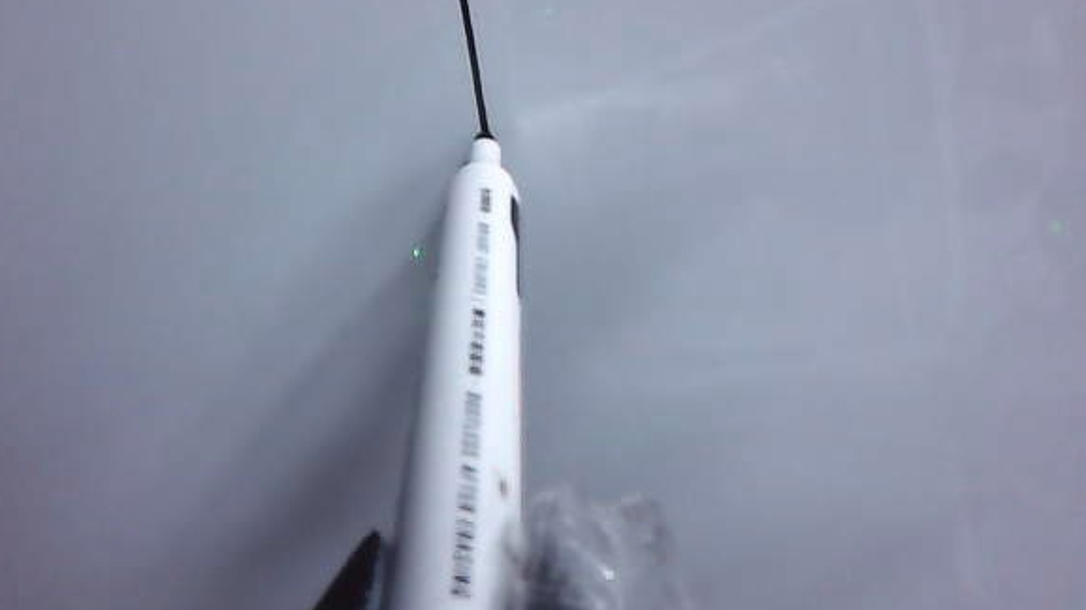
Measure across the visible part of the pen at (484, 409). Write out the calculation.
True span ≈ 1.3 cm
Endpoints: (420, 401), (521, 415)
Span in the image = √((521 - 420)² + (415 - 401)²) = 102 px
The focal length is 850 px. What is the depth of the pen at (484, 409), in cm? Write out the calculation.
Depth = focal length · true span / span in the image = 850 · 1.3 / 102 = 10.8 cm
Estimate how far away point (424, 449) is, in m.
0.098
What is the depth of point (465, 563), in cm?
8.4
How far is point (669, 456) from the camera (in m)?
0.197
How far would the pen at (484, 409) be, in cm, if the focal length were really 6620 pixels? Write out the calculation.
Depth = focal length · true span / span in the image = 6620 · 1.3 / 102 = 84.4 cm
